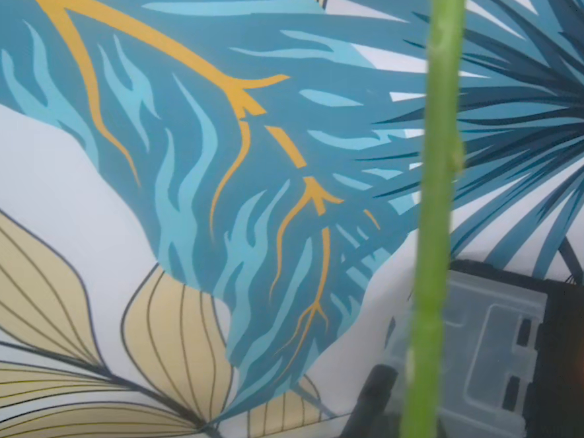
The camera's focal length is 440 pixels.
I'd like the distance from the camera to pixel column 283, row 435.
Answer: 19.3 inches
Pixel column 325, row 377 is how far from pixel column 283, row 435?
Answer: 2.7 inches
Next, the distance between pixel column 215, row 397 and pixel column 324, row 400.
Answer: 4.3 inches
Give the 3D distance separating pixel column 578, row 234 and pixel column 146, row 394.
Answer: 17.4 inches
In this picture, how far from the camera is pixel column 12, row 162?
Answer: 14.1 inches
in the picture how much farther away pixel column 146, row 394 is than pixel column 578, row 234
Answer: 2.9 inches
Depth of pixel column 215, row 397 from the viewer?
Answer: 19.0 inches
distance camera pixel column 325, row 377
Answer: 18.8 inches
